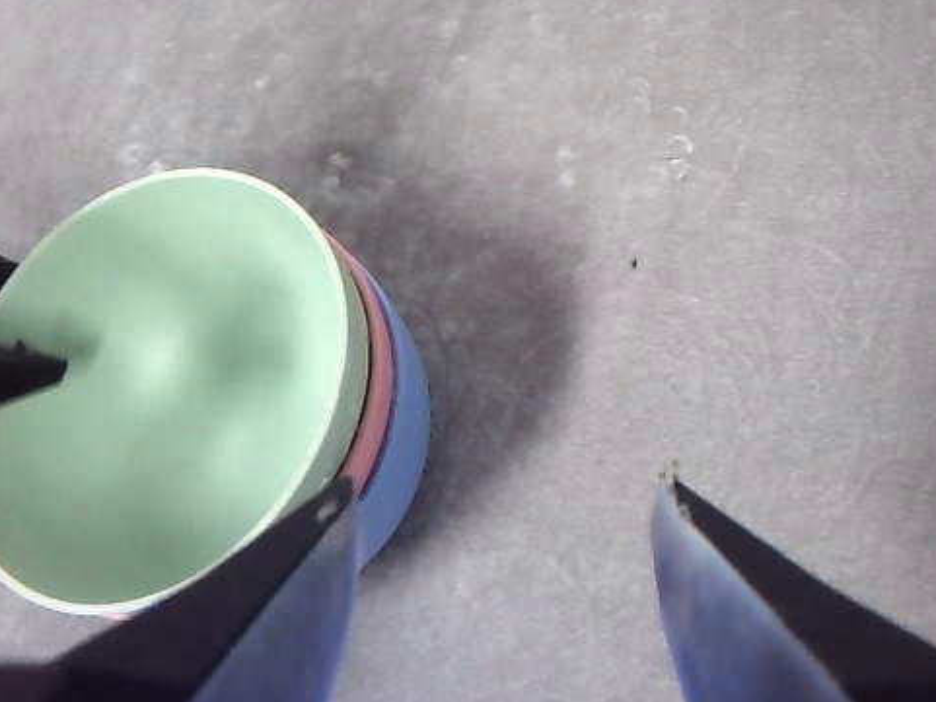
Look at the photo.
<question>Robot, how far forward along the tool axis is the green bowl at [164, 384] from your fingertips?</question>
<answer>0.211 meters.</answer>
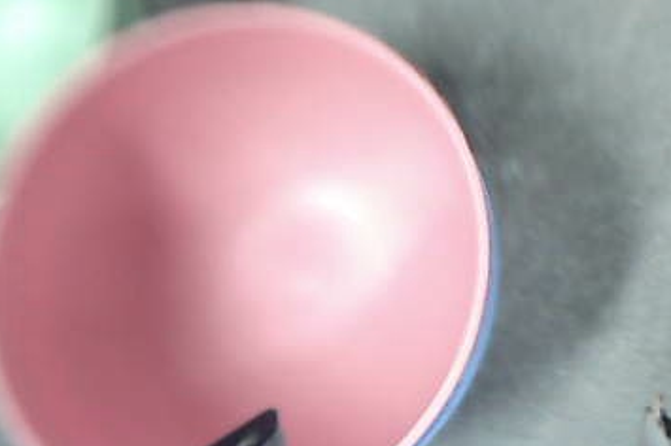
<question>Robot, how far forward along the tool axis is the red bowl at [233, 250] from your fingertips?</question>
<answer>0.180 meters.</answer>
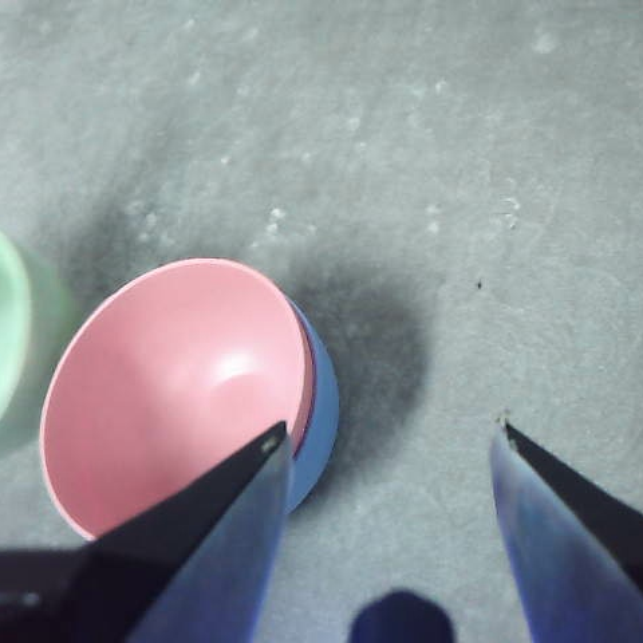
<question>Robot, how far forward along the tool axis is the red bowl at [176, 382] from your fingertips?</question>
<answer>0.219 meters.</answer>
